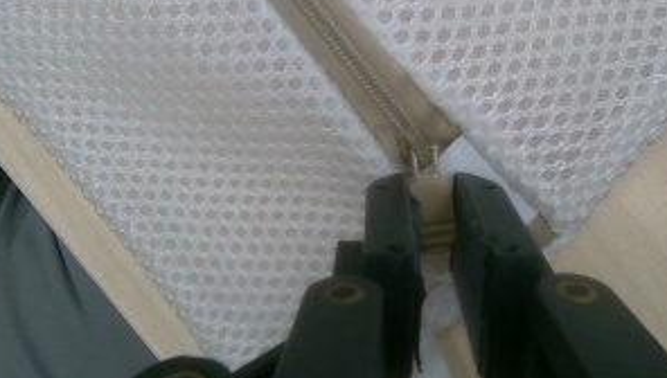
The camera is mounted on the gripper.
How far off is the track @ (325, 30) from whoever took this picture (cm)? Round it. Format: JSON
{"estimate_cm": 11}

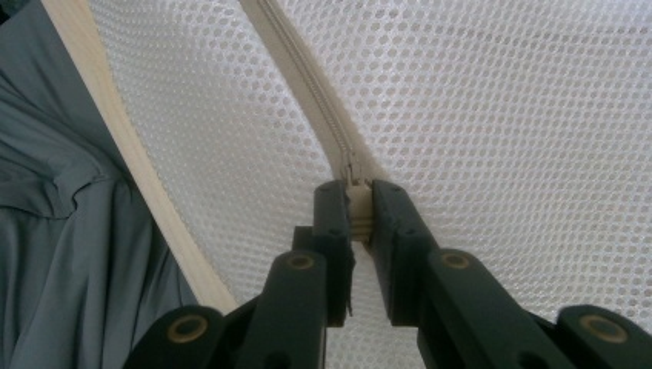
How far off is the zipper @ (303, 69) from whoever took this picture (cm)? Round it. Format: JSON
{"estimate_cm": 12}

